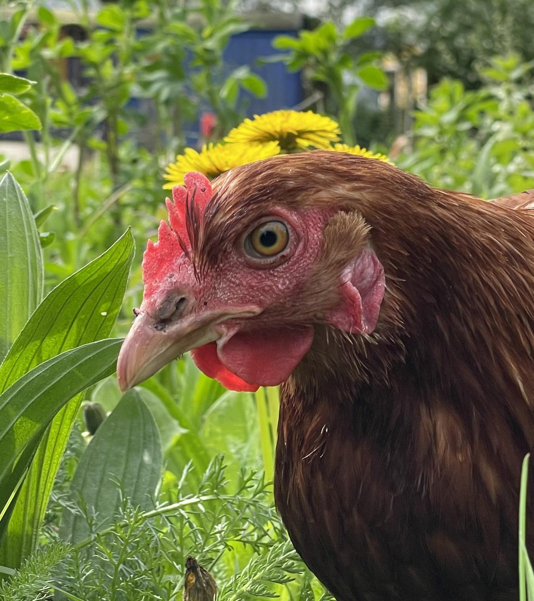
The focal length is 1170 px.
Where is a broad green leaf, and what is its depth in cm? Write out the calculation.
Pixel: (115, 466)
Edges: (75, 542), (147, 408)
Apparent span = √((147 − 75)² + (542 − 408)²) = 152 px
True span ≈ 3.9 cm
Distance = focal length × true span / apparent span = 1170 × 3.9 / 152 = 30.0 cm
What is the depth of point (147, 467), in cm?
30.1
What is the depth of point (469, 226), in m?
0.244
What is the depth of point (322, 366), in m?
0.244
